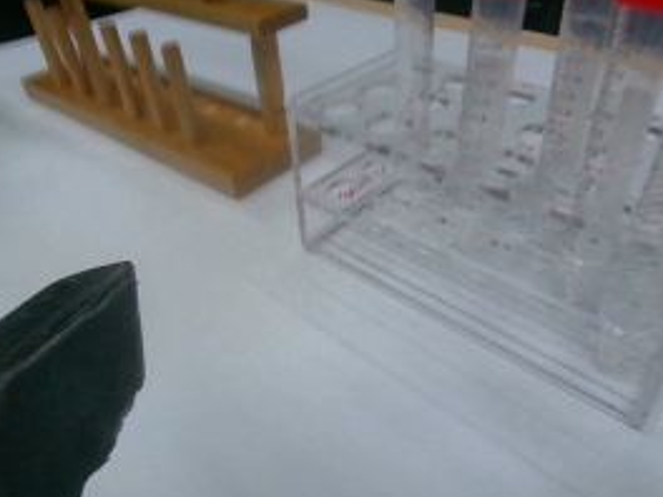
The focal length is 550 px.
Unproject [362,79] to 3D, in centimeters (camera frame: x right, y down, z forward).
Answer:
(1.3, -7.1, 22.9)

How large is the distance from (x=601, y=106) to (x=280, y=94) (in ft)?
0.602

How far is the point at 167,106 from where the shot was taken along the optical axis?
0.351m

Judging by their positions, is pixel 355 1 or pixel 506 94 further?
pixel 355 1

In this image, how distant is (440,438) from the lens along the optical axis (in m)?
0.176

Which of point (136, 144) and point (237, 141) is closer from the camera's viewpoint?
point (237, 141)

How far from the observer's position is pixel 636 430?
174 mm

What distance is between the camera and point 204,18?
11.21 inches

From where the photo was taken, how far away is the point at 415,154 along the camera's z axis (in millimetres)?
186

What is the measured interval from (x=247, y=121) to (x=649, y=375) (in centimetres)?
25.5

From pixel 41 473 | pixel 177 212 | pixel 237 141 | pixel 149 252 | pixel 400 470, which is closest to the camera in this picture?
pixel 41 473

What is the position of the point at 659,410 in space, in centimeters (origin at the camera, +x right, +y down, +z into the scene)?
(11.0, 5.4, 17.8)

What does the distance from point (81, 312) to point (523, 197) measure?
130 mm

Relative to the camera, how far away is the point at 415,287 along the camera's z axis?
0.231 metres

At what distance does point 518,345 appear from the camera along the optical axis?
20.4 centimetres

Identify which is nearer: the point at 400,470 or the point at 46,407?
the point at 46,407

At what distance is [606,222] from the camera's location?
0.485 feet

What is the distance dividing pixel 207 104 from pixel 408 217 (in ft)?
0.561

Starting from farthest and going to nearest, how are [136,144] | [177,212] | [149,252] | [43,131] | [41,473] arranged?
[43,131] → [136,144] → [177,212] → [149,252] → [41,473]

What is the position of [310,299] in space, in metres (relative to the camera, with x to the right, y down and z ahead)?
(-0.009, 0.022, 0.232)

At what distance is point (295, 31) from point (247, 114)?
0.691 feet

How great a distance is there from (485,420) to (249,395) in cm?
8.2

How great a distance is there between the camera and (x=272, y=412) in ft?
0.614
